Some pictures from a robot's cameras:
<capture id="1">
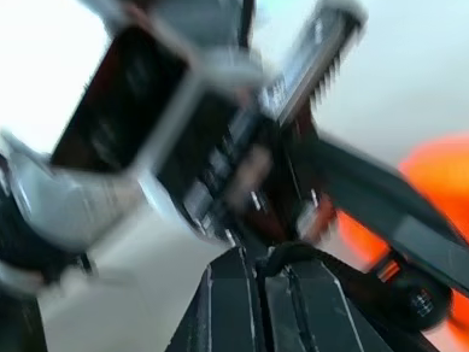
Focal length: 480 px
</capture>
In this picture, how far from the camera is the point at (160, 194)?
5.9 inches
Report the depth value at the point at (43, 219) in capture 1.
9.4 inches
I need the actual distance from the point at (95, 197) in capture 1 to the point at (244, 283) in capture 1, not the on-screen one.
7.1 inches
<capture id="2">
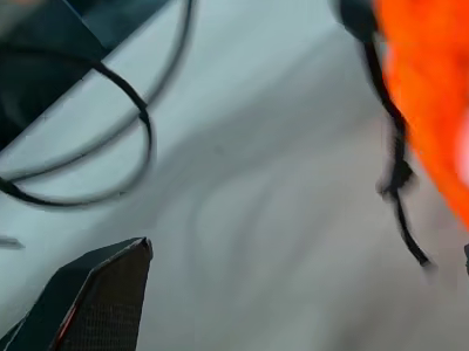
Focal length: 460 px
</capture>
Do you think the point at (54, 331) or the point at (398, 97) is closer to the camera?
the point at (54, 331)
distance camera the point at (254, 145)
10.7 inches
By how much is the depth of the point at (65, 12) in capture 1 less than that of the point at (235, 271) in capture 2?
4.4 inches
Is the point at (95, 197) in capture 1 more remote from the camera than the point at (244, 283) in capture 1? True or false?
true
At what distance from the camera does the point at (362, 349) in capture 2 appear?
5.6 inches
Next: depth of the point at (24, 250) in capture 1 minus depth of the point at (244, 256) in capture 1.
6.5 inches
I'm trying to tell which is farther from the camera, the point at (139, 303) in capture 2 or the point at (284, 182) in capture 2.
the point at (284, 182) in capture 2
